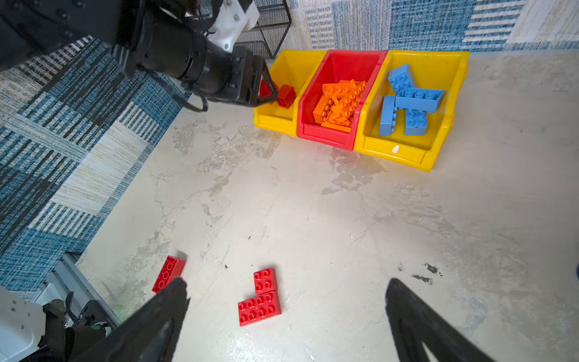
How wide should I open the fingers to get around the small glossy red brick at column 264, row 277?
4 centimetres.

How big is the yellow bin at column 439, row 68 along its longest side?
18 centimetres.

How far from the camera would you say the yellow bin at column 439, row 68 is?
34 centimetres.

